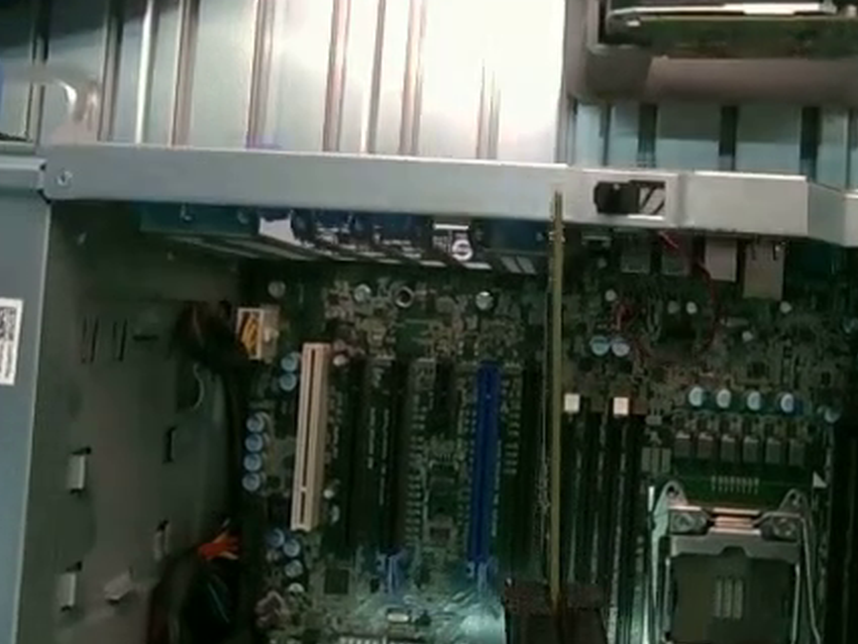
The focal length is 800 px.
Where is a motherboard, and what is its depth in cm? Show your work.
Location: (402, 459)
Edge pixels: (243, 482), (831, 447)
Size in the image = √((831 - 243)² + (482 - 447)²) = 589 px
Actual size ≈ 27.3 cm
Distance = focal length × actual size / size in the image = 800 × 27.3 / 589 = 37.1 cm
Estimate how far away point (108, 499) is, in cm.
28.0
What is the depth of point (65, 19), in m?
0.41
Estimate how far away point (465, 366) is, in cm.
37.3
